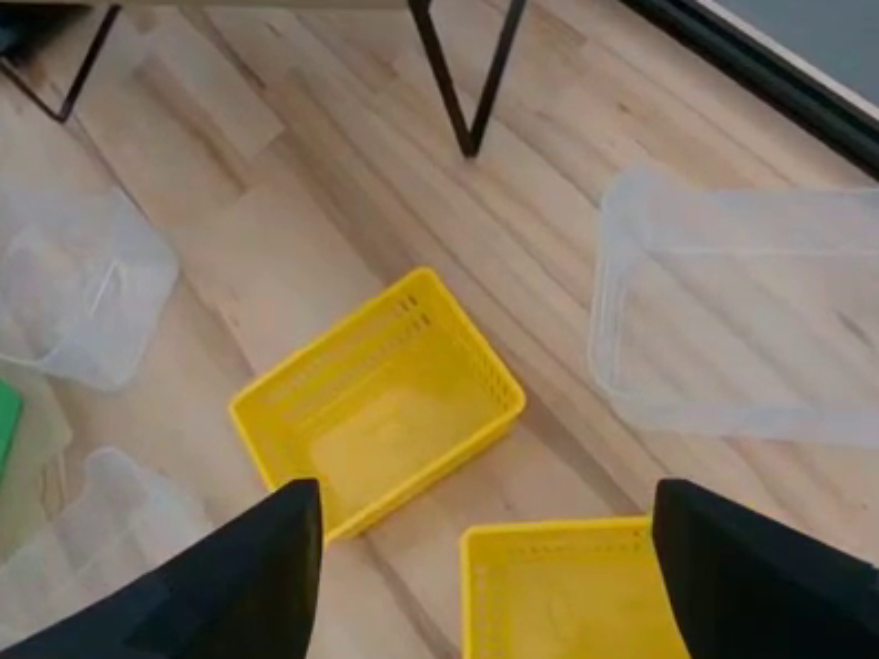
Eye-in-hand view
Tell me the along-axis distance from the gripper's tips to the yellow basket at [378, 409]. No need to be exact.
about 348 millimeters
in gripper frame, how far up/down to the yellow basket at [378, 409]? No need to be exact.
130 millimeters down
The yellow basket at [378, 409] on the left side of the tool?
yes
